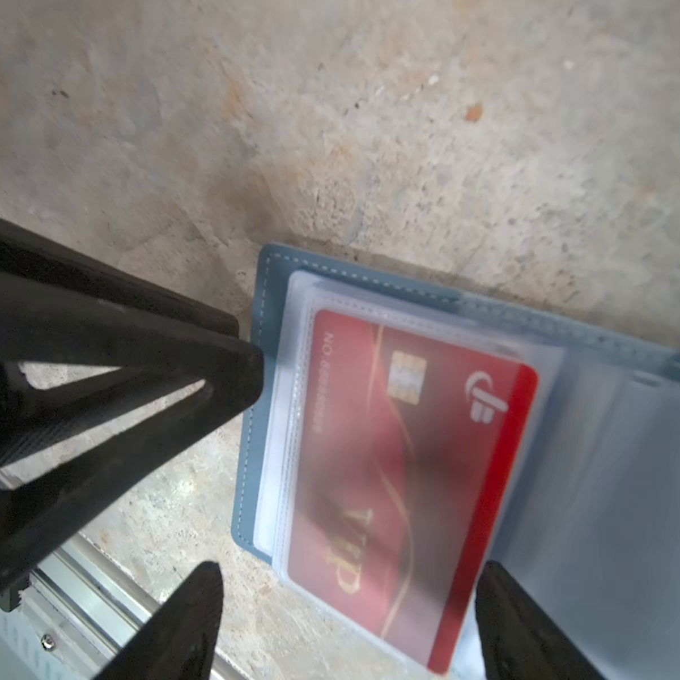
- fingertip distance (the red credit card at (416, 407)): 2 in
